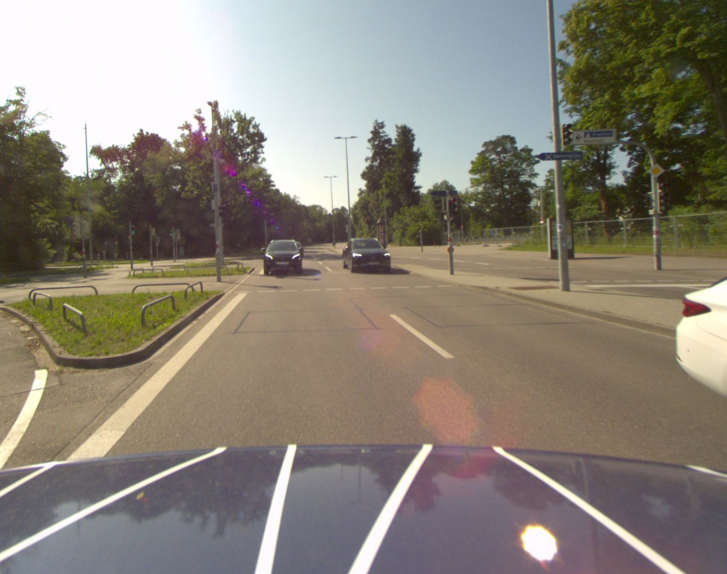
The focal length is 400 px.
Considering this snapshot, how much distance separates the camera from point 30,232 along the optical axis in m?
27.7

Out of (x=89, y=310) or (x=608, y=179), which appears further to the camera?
(x=608, y=179)

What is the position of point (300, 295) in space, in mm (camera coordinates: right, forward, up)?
(-2043, 12221, -264)

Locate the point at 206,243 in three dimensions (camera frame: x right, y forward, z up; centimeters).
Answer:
(-2488, 5899, 671)

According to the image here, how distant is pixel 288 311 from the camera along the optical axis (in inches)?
373

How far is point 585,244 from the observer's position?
34.1 metres

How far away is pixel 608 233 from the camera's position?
34.8 metres

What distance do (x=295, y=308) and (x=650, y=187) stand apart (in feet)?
107

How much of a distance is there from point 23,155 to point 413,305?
3238cm

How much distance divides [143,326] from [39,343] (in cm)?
165

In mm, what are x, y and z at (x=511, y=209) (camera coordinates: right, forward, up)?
(28166, 85064, 15797)

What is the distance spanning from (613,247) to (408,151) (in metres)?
54.5

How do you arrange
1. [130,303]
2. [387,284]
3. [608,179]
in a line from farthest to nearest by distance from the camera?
[608,179]
[387,284]
[130,303]

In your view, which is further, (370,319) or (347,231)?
(347,231)

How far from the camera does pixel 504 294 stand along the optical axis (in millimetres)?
11548

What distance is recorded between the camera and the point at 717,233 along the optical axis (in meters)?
25.5

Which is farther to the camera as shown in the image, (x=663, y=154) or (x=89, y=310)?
(x=663, y=154)

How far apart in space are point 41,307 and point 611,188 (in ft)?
124

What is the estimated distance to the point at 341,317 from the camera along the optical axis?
348 inches

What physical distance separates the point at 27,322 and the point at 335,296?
25.5 feet

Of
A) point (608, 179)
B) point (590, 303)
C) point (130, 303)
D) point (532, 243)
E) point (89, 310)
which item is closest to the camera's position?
point (590, 303)

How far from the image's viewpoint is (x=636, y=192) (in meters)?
34.9

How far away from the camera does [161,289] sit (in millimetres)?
13892
